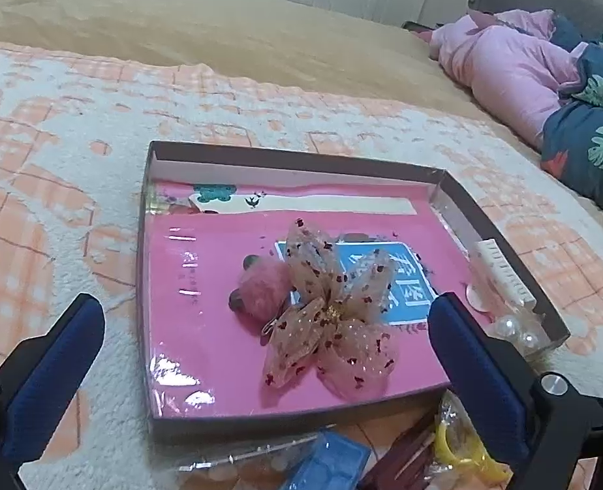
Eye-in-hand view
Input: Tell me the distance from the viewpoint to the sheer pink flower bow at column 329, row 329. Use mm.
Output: 235 millimetres
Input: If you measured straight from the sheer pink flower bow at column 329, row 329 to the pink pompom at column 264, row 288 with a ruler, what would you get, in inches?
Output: 1.8 inches
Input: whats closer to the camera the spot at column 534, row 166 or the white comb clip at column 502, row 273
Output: The white comb clip at column 502, row 273
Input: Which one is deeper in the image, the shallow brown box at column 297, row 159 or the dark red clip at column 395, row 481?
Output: The shallow brown box
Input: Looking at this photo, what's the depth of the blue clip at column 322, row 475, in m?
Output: 0.163 metres
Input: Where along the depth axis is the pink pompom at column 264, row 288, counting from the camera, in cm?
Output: 23.3 centimetres
